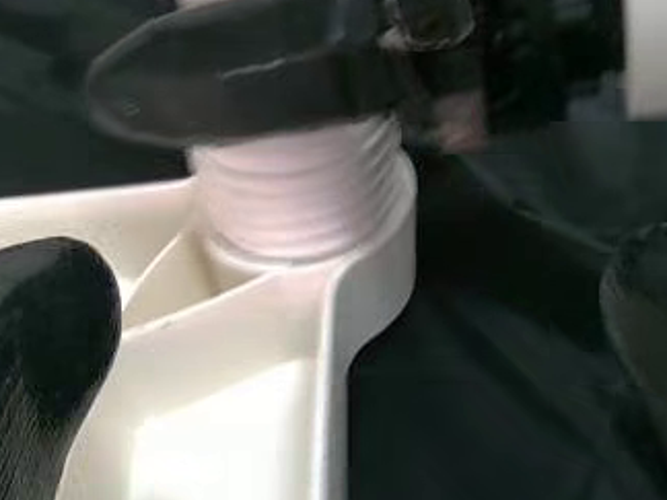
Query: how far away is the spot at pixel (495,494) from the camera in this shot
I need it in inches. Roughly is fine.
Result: About 7 in
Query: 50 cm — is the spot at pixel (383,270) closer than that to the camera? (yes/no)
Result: Yes
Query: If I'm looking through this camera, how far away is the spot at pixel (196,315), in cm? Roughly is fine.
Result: About 18 cm
